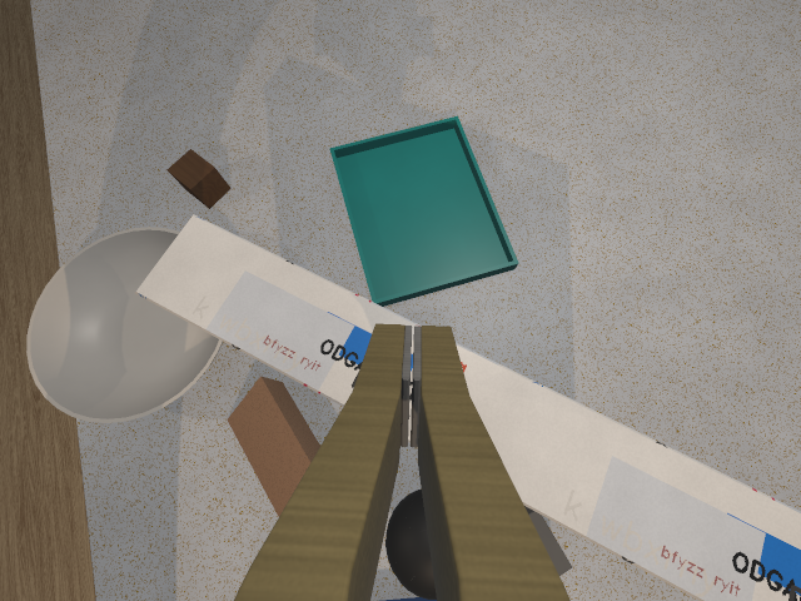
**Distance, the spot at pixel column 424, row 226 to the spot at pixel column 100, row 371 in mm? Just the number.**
322

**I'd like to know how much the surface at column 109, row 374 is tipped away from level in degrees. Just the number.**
37

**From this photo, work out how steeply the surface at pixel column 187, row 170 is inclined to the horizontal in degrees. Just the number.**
0

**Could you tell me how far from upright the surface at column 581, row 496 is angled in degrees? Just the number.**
90

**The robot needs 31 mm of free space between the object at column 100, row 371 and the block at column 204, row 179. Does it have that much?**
Yep.

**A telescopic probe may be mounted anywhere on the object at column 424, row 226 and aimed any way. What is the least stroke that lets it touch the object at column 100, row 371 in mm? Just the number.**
117

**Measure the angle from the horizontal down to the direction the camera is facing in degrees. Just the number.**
73

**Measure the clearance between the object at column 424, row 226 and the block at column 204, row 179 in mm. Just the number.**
111

